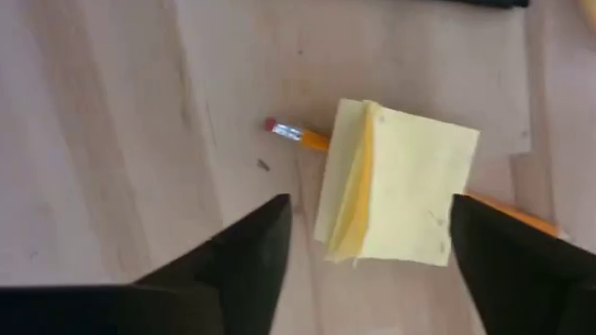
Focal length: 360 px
Would a person facing the camera see the yellow sticky-note block at pixel column 400, row 180 to the right of the thin orange pencil at pixel column 293, row 133?
Answer: no
Suppose the yellow sticky-note block at pixel column 400, row 180 and the thin orange pencil at pixel column 293, row 133 swapped spots. In the image, which side of the yellow sticky-note block at pixel column 400, row 180 would the thin orange pencil at pixel column 293, row 133 then be on: left or right?
Answer: right
